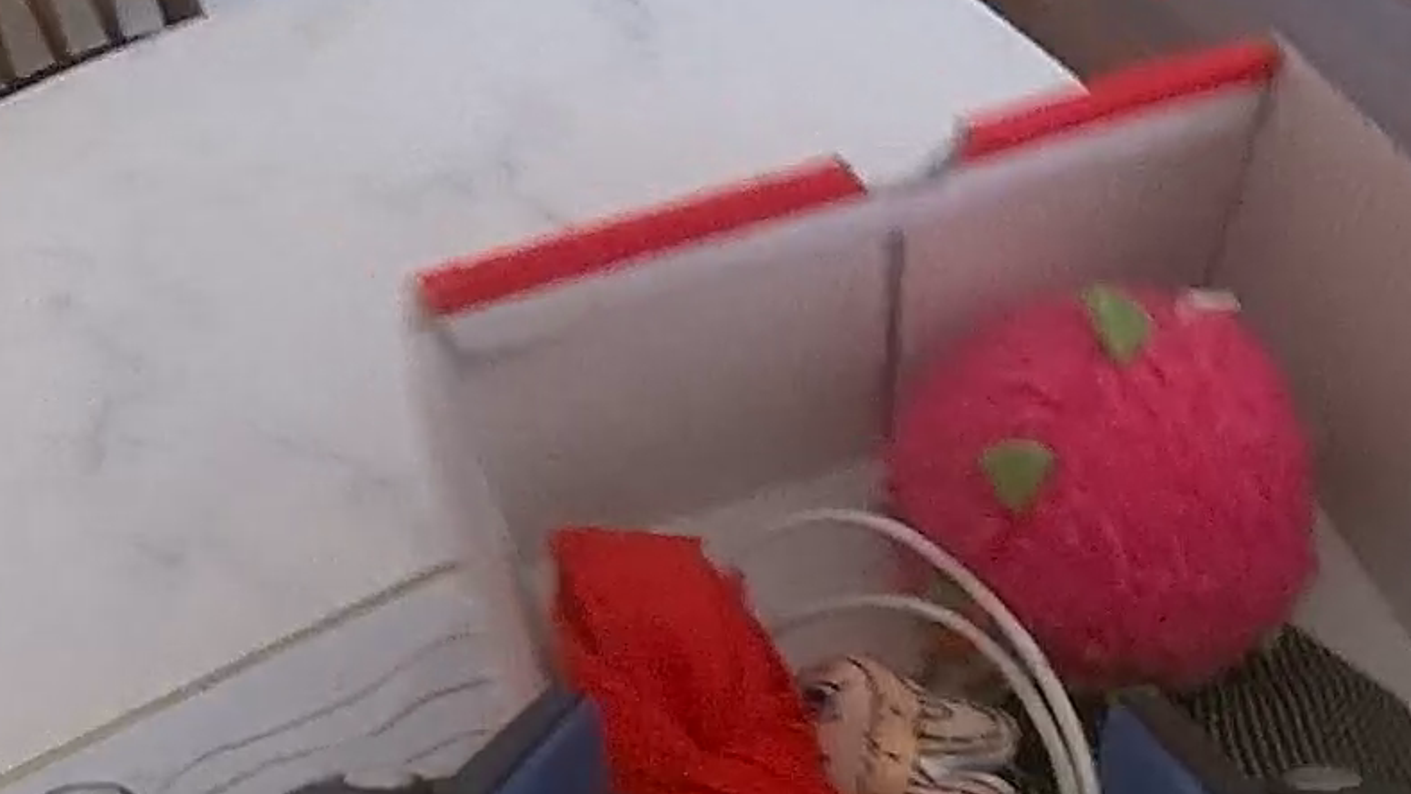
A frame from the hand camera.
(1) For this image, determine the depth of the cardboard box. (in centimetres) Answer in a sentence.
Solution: The camera is 27.8 centimetres from the cardboard box.
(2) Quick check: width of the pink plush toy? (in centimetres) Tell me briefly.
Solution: roughly 7.3 centimetres
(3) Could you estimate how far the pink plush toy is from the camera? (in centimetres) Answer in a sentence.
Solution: It's roughly 24.7 centimetres from the lens.
